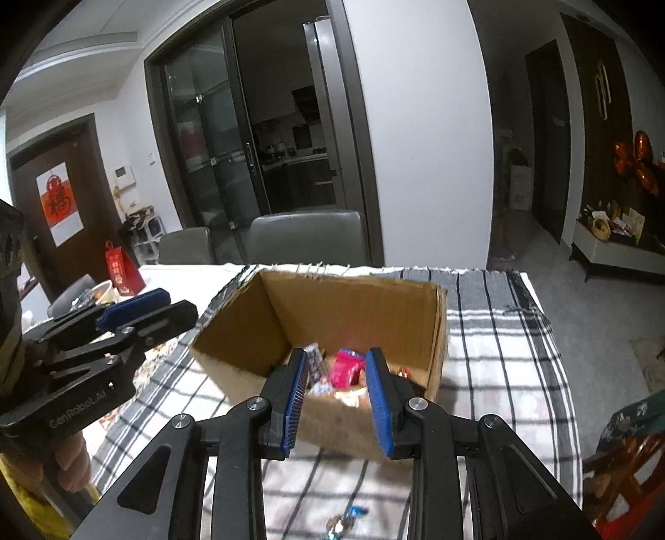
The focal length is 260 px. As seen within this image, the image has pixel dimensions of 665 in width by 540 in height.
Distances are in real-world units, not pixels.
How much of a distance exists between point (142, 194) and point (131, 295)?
1647 millimetres

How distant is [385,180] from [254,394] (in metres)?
1.200

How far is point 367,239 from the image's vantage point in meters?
0.634

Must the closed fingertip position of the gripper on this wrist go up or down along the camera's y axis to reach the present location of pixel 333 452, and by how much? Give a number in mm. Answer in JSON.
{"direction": "down", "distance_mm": 160}

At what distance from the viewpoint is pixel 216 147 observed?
143.3 centimetres

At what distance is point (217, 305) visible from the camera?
0.567 metres

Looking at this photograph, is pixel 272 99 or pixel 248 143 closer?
pixel 248 143

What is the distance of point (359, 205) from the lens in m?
1.426

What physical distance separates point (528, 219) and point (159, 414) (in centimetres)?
344.6

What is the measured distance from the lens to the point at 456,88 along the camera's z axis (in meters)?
0.793

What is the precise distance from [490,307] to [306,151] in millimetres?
3698

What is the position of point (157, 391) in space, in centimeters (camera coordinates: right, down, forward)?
(-32.8, 19.3, 35.8)

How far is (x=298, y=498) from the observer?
0.210 metres

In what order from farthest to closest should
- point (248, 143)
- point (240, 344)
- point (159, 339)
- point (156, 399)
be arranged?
point (248, 143) → point (156, 399) → point (240, 344) → point (159, 339)

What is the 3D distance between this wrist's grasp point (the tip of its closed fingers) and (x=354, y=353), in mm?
229

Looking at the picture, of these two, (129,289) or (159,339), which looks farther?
(129,289)

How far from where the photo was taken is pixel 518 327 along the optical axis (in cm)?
35.3

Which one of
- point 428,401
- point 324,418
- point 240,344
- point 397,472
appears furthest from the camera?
point 240,344

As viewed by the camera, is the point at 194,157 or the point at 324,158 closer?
the point at 194,157

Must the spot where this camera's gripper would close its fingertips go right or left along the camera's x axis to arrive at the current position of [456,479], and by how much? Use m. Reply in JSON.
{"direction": "right", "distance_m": 0.029}

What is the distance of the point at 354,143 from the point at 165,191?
154.8cm

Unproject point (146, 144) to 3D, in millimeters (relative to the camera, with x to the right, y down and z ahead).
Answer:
(-1526, -1141, 1403)

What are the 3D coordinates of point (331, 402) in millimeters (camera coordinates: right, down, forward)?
(-3, 78, 160)

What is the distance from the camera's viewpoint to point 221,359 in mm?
269

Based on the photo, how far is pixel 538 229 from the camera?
82.48 inches

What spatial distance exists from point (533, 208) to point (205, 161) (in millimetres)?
3505

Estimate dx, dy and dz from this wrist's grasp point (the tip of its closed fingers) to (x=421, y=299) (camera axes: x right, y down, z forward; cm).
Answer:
(8.8, -2.2, 12.9)
